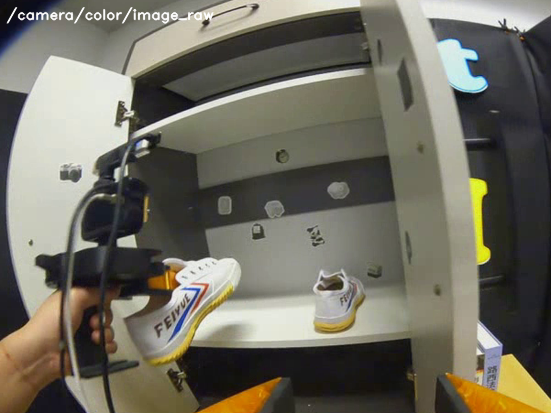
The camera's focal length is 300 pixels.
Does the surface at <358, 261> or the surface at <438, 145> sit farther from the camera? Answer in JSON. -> {"answer": "surface at <358, 261>"}
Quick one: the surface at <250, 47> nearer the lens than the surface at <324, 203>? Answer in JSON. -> {"answer": true}
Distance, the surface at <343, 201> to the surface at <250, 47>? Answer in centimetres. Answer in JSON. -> {"answer_cm": 46.0}
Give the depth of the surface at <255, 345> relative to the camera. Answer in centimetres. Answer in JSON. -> {"answer_cm": 44.6}
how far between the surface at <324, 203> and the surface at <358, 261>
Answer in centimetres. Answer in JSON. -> {"answer_cm": 17.8}
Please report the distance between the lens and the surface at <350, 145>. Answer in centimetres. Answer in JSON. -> {"answer_cm": 67.5}
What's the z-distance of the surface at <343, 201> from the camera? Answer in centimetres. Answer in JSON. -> {"answer_cm": 67.7}
